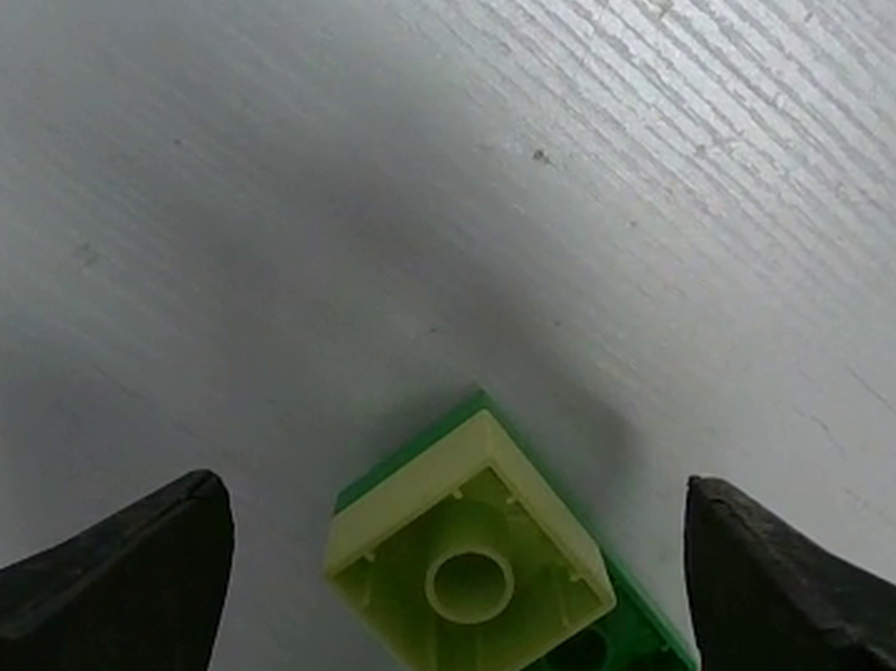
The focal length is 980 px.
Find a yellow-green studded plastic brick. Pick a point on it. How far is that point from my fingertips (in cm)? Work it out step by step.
Where the fingertips would meet: pixel (452, 498), depth ~ 14.9 cm
Yellow-green studded plastic brick: pixel (460, 555), depth ~ 15.0 cm
Forward = object depth - fingertip depth = 15.0 - 14.9 = 0.1 cm
Right of the fingertips ~ 0.1 cm
Down from the fingertips ~ 0.9 cm
Distance = sqrt(forward**2 + right**2 + down**2) = sqrt(0.1**2 + 0.1**2 + 0.9**2) = 0.9 cm
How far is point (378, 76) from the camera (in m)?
0.152
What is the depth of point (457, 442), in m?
0.150
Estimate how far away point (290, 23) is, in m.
0.149
